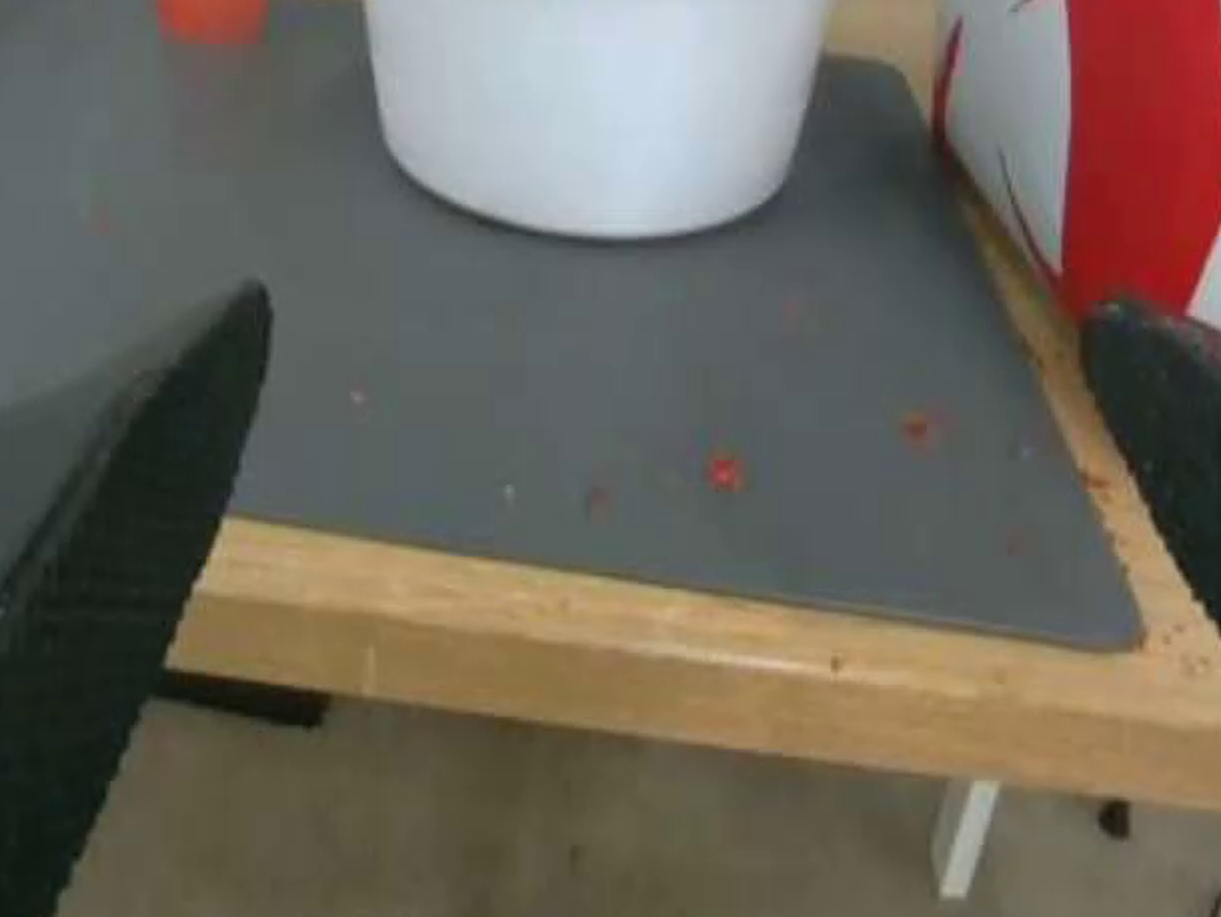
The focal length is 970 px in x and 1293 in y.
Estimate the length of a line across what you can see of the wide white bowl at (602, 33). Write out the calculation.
Actual size ≈ 17.7 cm
Edges: (366, 10), (816, 55)
Apparent size = √((816 − 366)² + (55 − 10)²) = 452 px
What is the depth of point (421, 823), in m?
1.147
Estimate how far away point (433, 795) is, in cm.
117.5
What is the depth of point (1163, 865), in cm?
121.3
